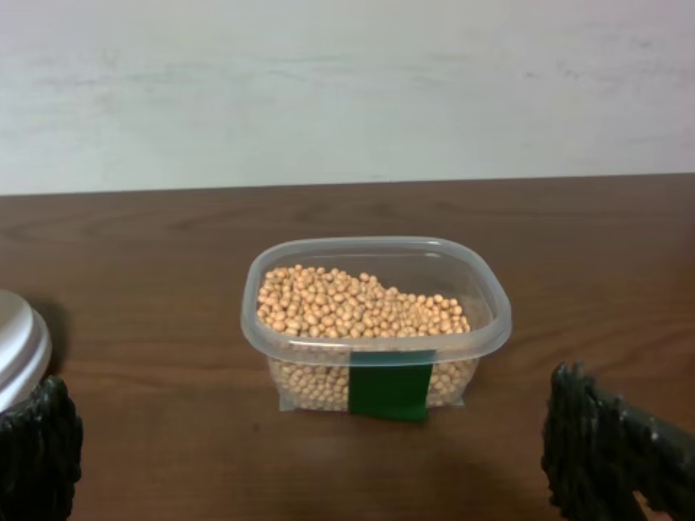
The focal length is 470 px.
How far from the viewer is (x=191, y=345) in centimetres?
35.2

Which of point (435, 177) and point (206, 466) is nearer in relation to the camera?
point (206, 466)

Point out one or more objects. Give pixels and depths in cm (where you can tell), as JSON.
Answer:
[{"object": "beans", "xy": [361, 307], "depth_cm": 29.5}, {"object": "clear container", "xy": [501, 313]}]

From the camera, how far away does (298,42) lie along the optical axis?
511mm

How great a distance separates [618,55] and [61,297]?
25.34 inches

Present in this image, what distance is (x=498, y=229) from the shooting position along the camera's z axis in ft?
1.693

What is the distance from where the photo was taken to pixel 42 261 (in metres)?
0.451

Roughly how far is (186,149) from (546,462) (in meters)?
0.553

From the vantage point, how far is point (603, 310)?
399 mm

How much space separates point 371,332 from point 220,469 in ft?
0.384

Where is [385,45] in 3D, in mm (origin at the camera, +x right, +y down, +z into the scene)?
(41, -238, 523)

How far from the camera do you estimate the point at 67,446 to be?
8.7 centimetres

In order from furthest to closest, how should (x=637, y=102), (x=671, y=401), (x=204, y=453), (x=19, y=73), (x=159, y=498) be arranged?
(x=637, y=102), (x=19, y=73), (x=671, y=401), (x=204, y=453), (x=159, y=498)

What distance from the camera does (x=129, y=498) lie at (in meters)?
0.246

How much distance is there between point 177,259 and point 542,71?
460 mm

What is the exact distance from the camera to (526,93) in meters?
0.571

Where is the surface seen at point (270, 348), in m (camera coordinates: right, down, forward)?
(-0.042, 0.047, 0.252)
